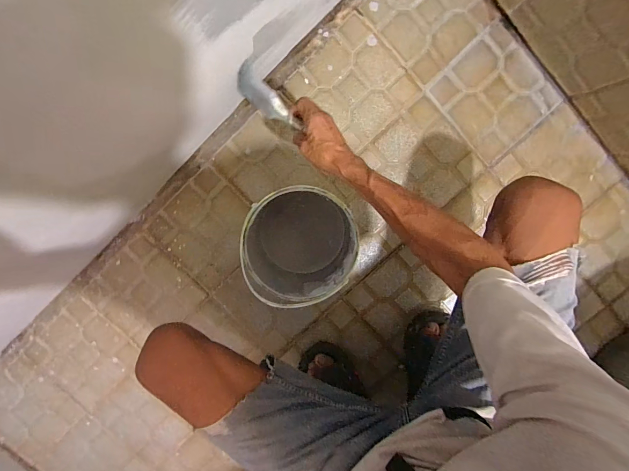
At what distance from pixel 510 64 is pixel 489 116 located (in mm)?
106

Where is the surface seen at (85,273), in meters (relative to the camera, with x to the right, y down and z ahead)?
(-0.495, 0.083, 0.706)

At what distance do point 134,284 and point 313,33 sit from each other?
0.628 meters

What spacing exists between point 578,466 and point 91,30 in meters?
0.437

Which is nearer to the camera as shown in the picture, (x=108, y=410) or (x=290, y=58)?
(x=290, y=58)

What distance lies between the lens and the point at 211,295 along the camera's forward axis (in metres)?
0.722

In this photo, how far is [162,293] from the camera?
72.1cm

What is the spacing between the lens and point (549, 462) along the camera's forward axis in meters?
0.206

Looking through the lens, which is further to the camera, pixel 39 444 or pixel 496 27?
pixel 39 444

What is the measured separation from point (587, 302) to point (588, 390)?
2.149 feet

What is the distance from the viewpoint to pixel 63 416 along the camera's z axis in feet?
2.463

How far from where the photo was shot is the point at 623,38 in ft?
1.774

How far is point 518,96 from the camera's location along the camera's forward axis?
707 mm

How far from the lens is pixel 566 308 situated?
46.7 cm

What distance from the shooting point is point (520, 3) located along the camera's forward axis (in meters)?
0.632

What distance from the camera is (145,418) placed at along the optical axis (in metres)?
0.757

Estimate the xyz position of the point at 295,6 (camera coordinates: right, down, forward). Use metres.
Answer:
(-0.030, -0.346, 0.530)

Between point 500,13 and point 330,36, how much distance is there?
12.64 inches

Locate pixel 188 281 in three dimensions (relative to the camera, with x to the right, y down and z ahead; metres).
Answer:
(-0.274, 0.101, 0.718)

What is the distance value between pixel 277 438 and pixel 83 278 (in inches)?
21.22
